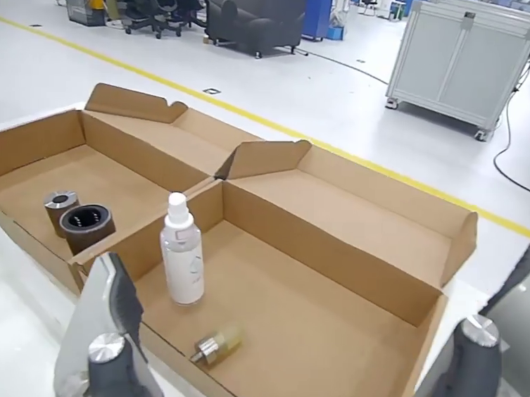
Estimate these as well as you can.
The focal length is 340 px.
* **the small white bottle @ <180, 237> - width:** 3.8 centimeters
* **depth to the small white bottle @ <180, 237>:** 32.3 centimeters
